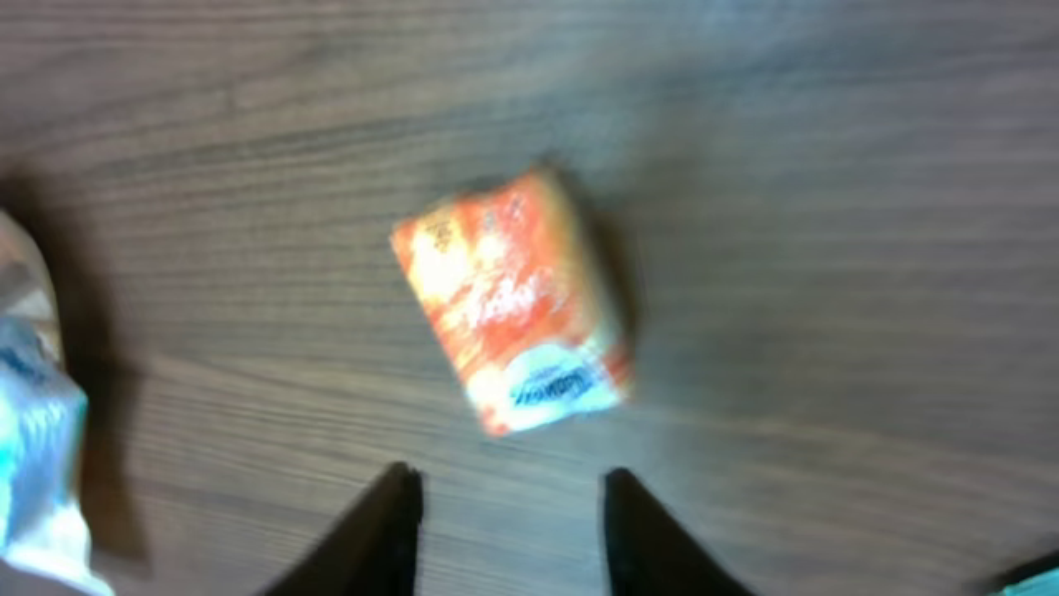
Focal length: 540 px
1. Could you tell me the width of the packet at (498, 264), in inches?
2.1
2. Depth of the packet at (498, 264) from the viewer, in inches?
6.1
